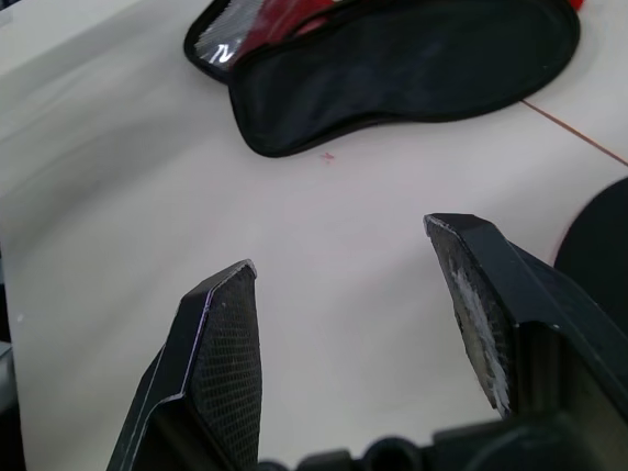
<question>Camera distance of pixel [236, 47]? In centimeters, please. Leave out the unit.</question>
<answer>38.4</answer>
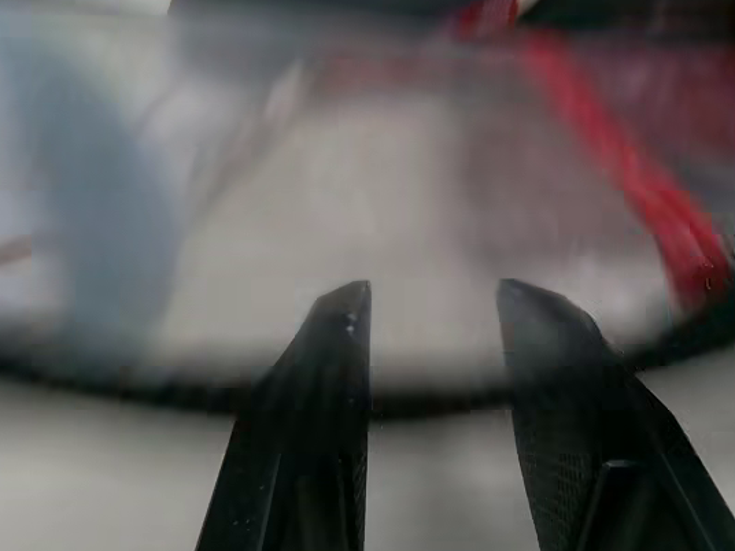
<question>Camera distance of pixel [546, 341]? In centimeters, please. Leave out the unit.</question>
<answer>7.6</answer>
